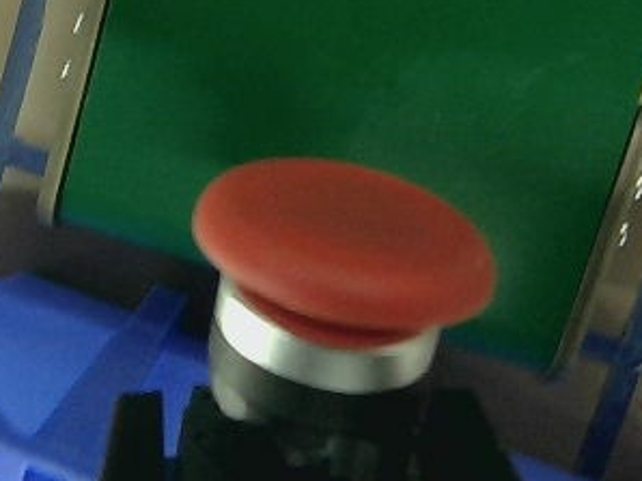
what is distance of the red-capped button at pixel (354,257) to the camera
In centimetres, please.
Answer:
13.8 centimetres
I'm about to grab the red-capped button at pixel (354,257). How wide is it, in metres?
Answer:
0.044 metres
